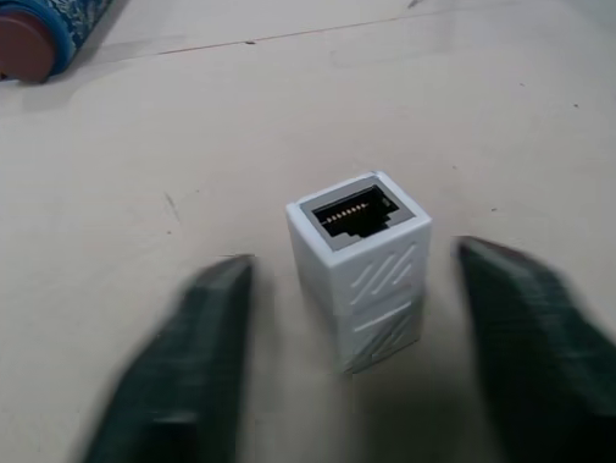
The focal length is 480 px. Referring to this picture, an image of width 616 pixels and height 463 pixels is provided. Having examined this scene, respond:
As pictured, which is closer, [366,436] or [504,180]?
[366,436]

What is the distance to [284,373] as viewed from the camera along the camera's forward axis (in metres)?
0.095

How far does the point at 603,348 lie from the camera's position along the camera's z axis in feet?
0.210

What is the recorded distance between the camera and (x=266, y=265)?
11.4 cm

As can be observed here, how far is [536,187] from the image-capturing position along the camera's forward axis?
126 mm

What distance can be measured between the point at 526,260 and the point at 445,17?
154 mm

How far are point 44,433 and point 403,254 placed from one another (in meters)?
0.075

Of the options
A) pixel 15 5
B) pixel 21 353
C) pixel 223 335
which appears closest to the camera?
pixel 223 335

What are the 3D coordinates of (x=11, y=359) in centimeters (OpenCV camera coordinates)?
(-6.4, 2.8, 10.4)

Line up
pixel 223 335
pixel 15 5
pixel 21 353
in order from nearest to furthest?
pixel 223 335 → pixel 21 353 → pixel 15 5

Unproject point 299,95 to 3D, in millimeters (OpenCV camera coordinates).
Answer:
(-3, -48, 170)

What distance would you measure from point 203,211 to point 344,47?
100 millimetres

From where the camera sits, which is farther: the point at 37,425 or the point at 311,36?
the point at 311,36

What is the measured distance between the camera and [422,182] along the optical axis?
0.435 feet

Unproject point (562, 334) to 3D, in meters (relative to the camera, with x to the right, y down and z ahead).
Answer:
(0.036, 0.014, 0.066)

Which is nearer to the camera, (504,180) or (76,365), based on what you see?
(76,365)

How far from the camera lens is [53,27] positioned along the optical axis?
0.177 meters

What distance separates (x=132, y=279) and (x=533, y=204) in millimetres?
101

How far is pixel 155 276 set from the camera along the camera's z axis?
116mm

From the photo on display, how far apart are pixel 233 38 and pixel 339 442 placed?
0.170 m

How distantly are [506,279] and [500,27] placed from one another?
6.04 inches

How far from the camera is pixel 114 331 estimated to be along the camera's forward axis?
0.105m

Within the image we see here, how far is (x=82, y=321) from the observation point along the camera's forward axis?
109 mm
